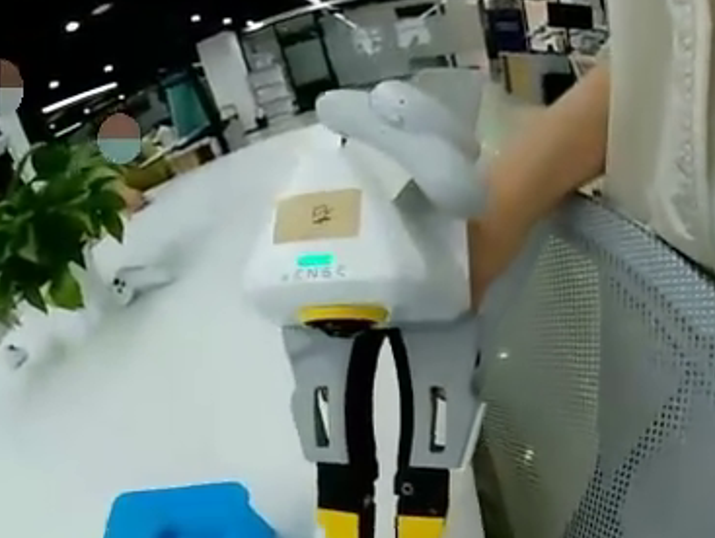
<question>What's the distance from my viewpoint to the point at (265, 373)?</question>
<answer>About 380 millimeters.</answer>
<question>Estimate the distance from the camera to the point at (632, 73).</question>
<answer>About 157 millimeters.</answer>
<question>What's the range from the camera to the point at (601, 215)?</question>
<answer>About 205 millimeters.</answer>
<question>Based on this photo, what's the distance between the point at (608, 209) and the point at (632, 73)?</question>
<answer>About 81 millimeters.</answer>
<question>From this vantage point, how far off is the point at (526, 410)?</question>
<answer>About 251 millimeters.</answer>
